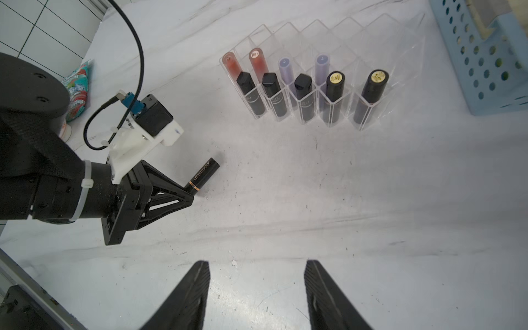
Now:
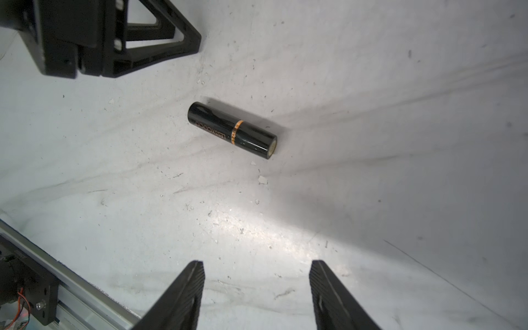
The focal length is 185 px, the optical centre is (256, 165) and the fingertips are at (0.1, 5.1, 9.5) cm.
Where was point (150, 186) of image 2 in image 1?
[162, 258]
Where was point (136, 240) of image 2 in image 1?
[144, 299]
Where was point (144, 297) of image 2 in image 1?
out of view
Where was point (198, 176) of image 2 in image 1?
[196, 255]
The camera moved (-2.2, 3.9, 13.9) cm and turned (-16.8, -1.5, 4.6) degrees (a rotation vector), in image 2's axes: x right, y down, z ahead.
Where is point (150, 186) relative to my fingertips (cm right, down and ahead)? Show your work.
Same point in image 1: (162, 258)
Lens distortion: small
With the camera's turn undone = (162, 258) rotated by (16.8, 1.5, -4.6) degrees = (182, 203)
Parallax in x = 182 − 150 = 32 px
Pixels from centre = 182 − 256 = -74 px
Depth = (focal length × move right − pixels from centre × move ahead) / parallax = (185 × (-2.2) − (-74) × 13.9) / 32 = (-407 − (-1028.6)) / 32 = 621.6 / 32 = 19.4 cm
Right of the camera = (x − centre x) × depth / focal length = (150 − 256) × 19.4 / 185 = -11.1 cm
Down from the camera = (y − centre y) × depth / focal length = (186 − 165) × 19.4 / 185 = 2.2 cm
Offset = (right, down, depth) − fingertips = (-11.1, 2.2, 19.4) − (0.1, 5.1, 9.5) = (-11.2, -2.9, 9.9) cm
If I closed now, would that point be between the fingertips? no
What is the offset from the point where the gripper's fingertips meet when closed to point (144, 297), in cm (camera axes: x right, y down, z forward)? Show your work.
Same point in image 1: out of view, so can't triangulate
Estimated depth ≈ 21.4 cm
Right of the camera ≈ -13.0 cm
Down from the camera ≈ 14.4 cm
Offset = (right, down, depth) − fingertips = (-13.0, 14.4, 21.4) − (0.1, 5.1, 9.5) = (-13.1, 9.3, 11.9) cm
If I closed now, would that point be between the fingertips? no
